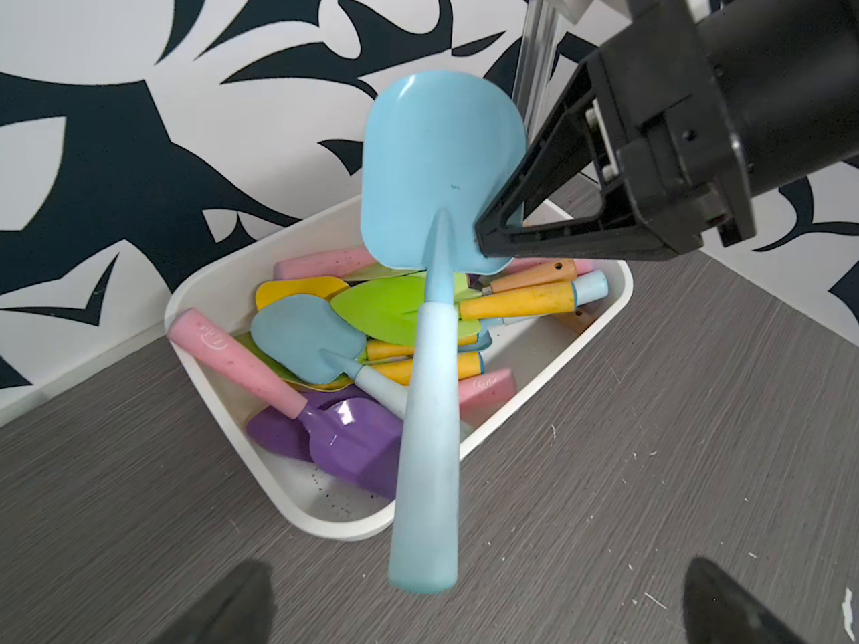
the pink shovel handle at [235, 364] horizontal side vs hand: left
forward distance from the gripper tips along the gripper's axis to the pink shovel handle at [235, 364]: 21.3 cm
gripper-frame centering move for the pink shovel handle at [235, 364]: left by 16.4 cm; down by 7.3 cm
